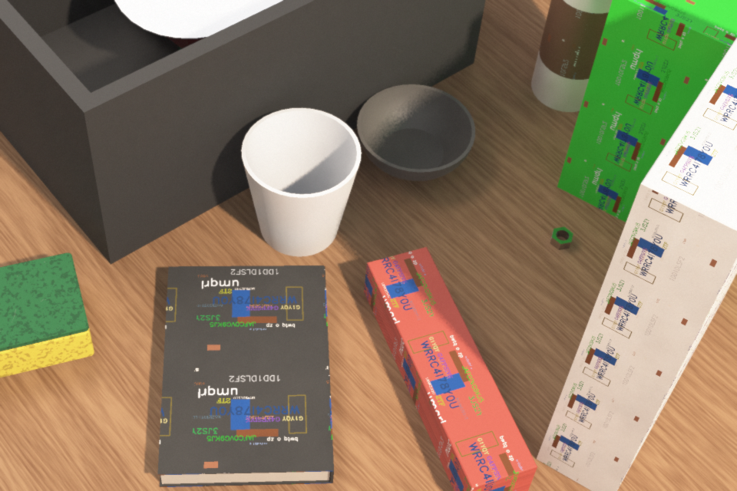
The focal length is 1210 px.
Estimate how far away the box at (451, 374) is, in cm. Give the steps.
Actual size ≈ 5.8 cm
Opposite edges: (411, 394), (482, 359)
Apparent size = √((482 - 411)² + (394 - 359)²) = 79 px
Depth = focal length · actual size / apparent size = 1210 · 5.8 / 79 = 88.8 cm
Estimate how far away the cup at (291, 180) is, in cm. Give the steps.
Actual size ≈ 11.1 cm
Opposite edges: (270, 245), (315, 109)
Apparent size = √((315 - 270)² + (245 - 109)²) = 143 px
Depth = focal length · actual size / apparent size = 1210 · 11.1 / 143 = 93.9 cm
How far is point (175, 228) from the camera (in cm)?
96.1
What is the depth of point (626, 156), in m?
0.943
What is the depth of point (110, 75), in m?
1.053
